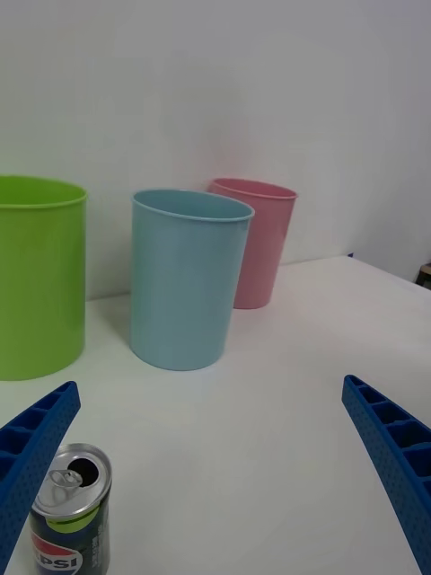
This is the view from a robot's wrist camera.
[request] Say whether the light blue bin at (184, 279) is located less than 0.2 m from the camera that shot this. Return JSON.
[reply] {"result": false}
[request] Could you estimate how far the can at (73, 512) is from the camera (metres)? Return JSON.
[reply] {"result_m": 0.209}
